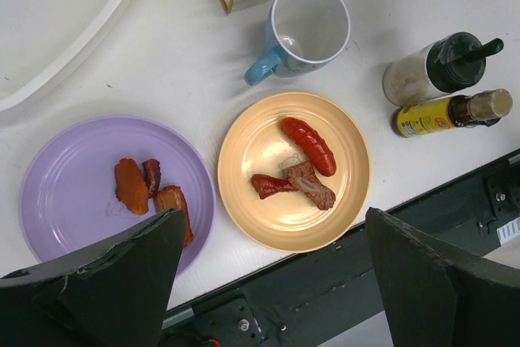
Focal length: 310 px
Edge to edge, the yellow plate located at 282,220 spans 19.7 centimetres.
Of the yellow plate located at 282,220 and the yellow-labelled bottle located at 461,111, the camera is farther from the yellow plate.
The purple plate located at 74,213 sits 34.5 centimetres from the camera.
